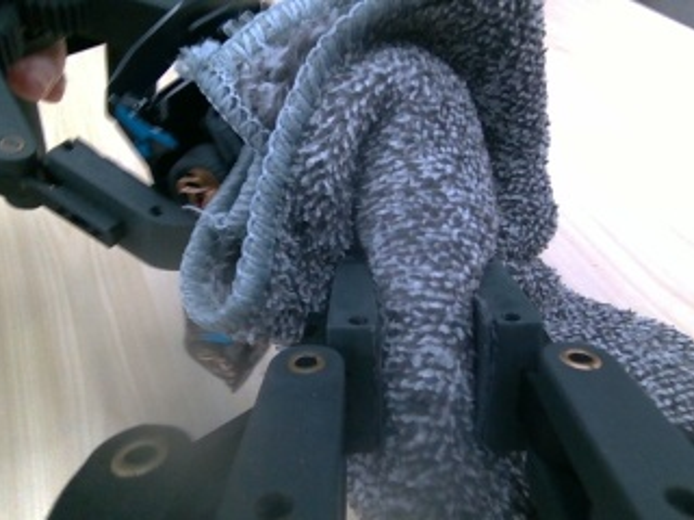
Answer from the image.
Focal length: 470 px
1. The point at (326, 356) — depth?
7.1 centimeters
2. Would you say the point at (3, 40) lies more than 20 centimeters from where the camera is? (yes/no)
no
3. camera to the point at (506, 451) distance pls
7.7 centimeters
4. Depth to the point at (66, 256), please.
32.3 centimeters
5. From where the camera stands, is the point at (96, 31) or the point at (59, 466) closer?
the point at (96, 31)
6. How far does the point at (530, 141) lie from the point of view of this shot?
10.0 centimeters
